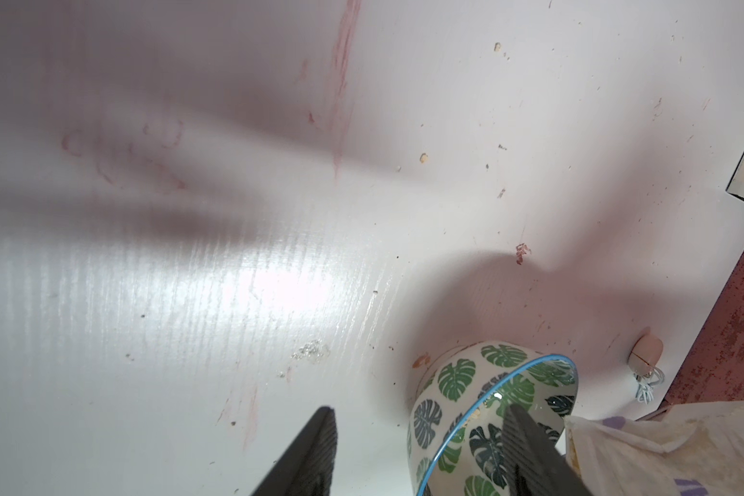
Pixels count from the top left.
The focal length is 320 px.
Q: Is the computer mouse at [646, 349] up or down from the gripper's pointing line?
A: Down.
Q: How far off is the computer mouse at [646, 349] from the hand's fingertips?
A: Around 0.416 metres.
